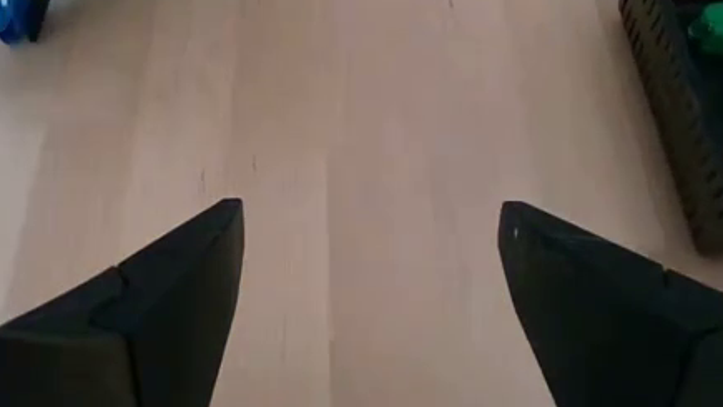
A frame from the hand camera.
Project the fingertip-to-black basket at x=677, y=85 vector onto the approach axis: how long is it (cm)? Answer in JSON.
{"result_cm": 10.8}

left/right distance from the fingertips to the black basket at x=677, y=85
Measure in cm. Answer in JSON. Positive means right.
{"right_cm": 12.7}

